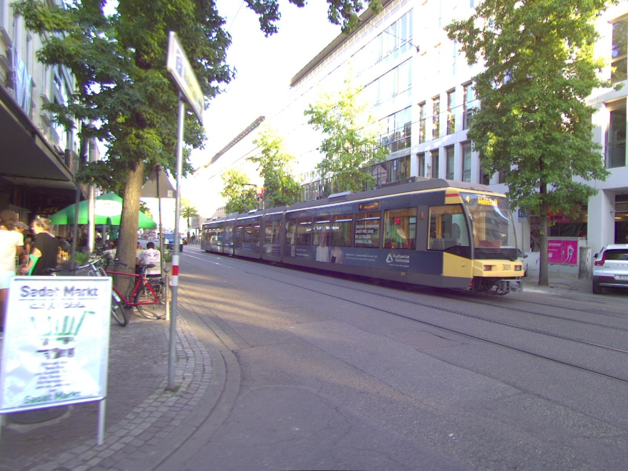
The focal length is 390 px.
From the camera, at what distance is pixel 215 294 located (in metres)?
10.6

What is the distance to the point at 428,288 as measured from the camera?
12.0 m

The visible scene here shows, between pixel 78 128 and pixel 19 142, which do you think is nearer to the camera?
pixel 78 128

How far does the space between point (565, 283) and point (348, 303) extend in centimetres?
1046

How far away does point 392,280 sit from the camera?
13.0 meters

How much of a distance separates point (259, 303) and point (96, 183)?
409 centimetres

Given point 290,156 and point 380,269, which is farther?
point 290,156

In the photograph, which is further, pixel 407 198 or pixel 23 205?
pixel 23 205

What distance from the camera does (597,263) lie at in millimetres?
12614

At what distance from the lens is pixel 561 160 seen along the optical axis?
1602cm

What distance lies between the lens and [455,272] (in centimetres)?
1021

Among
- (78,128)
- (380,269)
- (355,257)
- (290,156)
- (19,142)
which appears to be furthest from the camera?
(290,156)

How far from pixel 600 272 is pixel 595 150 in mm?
7034

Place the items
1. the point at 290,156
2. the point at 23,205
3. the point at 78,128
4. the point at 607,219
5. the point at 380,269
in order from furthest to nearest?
1. the point at 290,156
2. the point at 23,205
3. the point at 607,219
4. the point at 380,269
5. the point at 78,128

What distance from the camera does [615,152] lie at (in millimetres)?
18387

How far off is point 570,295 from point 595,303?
1917 millimetres

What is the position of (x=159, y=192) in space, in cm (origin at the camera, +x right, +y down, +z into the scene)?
(-338, -91, 858)

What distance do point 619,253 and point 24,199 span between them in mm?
26415

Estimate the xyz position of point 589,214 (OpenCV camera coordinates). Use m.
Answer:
(12.22, -0.91, 16.83)

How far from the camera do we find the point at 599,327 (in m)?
6.96

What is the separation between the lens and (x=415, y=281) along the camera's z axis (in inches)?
444

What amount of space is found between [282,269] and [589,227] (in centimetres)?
1390

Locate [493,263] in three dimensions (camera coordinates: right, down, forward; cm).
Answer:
(461, 70, 978)
